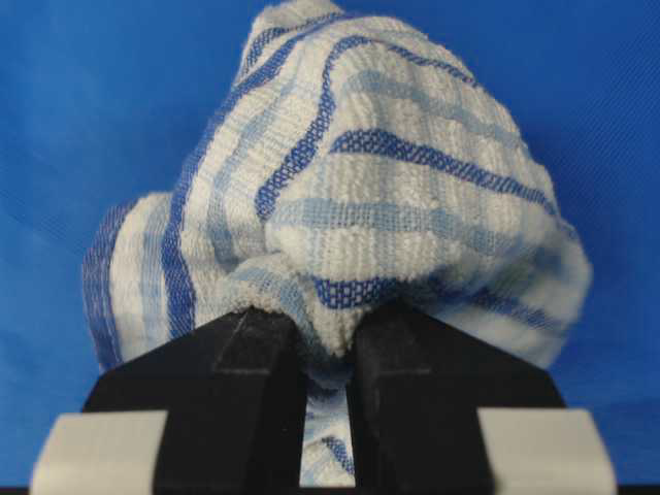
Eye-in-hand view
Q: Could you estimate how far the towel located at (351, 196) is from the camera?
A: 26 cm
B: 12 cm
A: B
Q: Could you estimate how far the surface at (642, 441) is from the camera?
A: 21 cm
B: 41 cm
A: A
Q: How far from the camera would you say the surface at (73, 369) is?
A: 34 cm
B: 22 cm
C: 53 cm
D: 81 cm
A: B
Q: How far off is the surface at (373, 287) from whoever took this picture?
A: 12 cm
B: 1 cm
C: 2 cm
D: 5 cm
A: A
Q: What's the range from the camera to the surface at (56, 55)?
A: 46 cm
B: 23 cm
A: B
